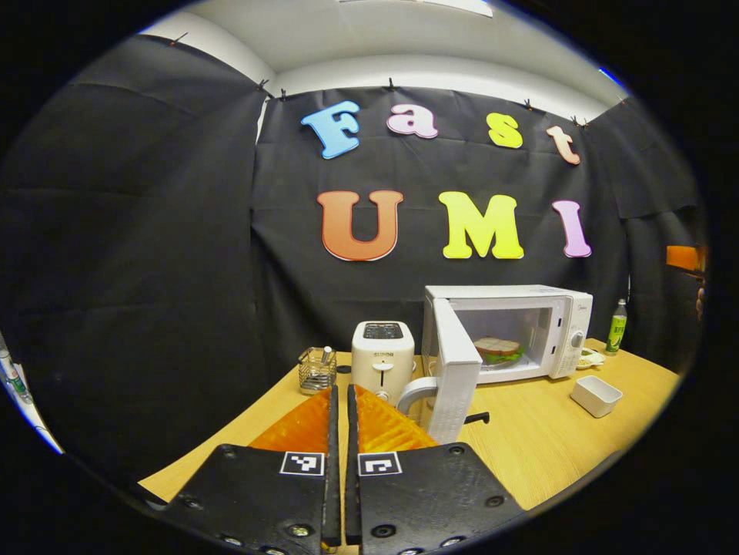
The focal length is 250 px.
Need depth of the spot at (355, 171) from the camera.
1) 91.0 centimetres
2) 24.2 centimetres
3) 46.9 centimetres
1
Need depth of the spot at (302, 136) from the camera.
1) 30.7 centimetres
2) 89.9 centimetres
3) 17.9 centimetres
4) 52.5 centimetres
2
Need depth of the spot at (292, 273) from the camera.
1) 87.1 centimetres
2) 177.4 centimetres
1
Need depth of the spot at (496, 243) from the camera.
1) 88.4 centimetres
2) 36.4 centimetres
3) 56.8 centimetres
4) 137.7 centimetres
1
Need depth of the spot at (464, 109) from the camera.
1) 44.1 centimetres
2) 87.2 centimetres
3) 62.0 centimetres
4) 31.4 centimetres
2
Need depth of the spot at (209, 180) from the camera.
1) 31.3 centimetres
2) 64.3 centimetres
2
